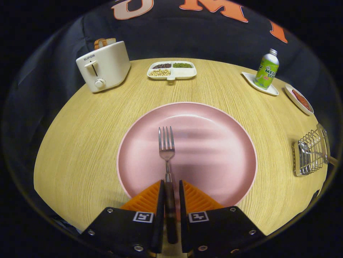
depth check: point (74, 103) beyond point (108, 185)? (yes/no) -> Yes
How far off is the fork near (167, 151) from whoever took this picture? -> 7.1 inches or so.
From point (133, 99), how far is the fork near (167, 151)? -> Around 7.3 inches, point to point.
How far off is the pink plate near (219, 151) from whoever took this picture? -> The depth is 7.0 inches.
